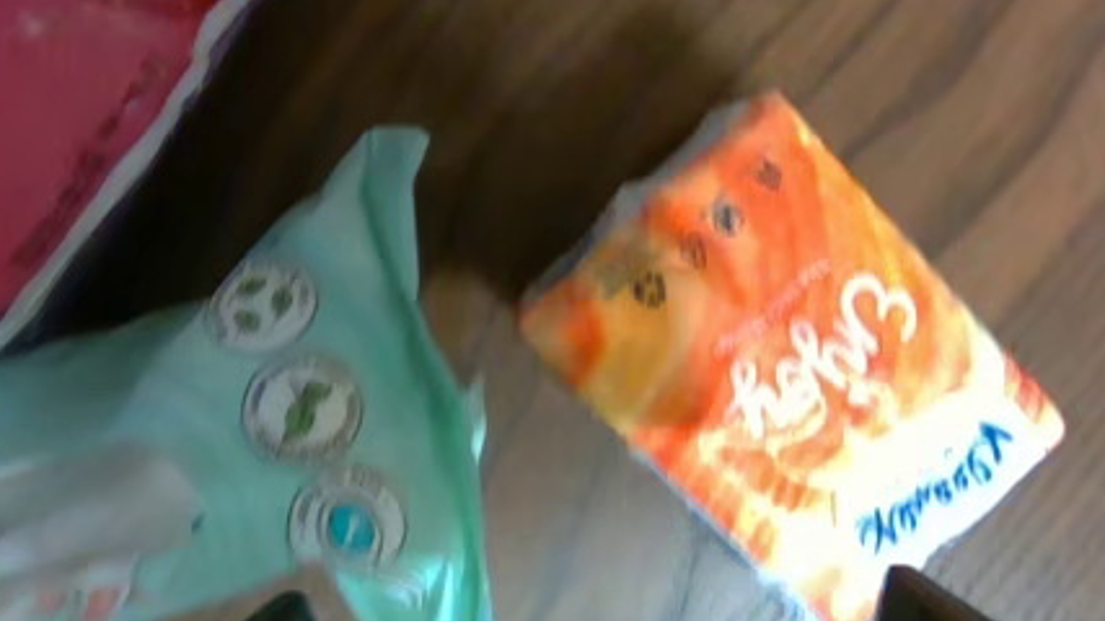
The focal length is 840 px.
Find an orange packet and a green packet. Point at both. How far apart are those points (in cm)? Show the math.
Orange packet: pixel (749, 322), depth ~ 12.0 cm
Green packet: pixel (86, 485), depth ~ 10.5 cm
Difference in the image plane ~ 8.9 cm
Depth difference = 12.0 - 10.5 = 1.5 cm
Total distance = sqrt(difference in the image plane**2 + depth difference**2) = sqrt(8.9**2 + 1.5**2) = 9.0 cm
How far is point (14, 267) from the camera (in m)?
0.098
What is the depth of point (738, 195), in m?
0.121
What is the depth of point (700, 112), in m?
0.148
